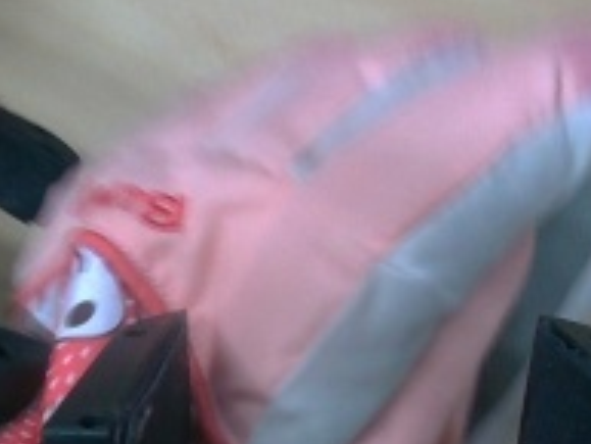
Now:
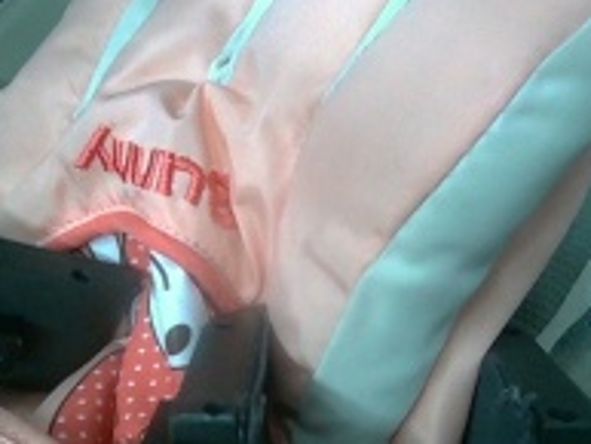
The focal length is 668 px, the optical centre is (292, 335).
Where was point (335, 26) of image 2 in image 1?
out of view
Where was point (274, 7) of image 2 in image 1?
out of view
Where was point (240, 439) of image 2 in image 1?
on the gripper
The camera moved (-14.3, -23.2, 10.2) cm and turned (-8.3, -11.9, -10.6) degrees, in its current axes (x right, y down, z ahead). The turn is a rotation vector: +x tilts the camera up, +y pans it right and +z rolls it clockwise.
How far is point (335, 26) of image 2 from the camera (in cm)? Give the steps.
Match in image 1: out of view, so can't triangulate
Depth ~ 8.2 cm
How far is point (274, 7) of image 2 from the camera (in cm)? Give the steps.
Match in image 1: out of view, so can't triangulate
Depth ~ 8.8 cm
